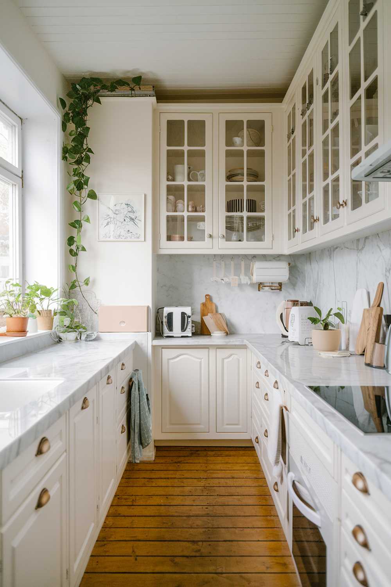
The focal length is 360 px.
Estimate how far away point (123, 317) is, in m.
2.61
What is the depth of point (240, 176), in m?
2.79
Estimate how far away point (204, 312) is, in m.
3.07
